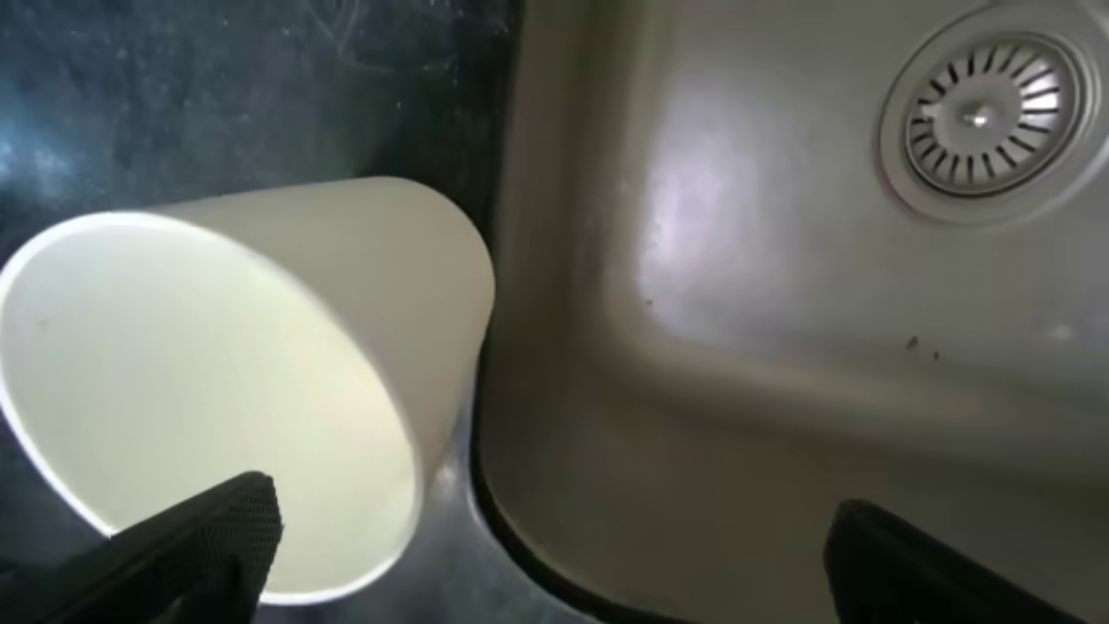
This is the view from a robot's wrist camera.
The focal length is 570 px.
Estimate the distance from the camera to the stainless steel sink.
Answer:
~33.8 centimeters
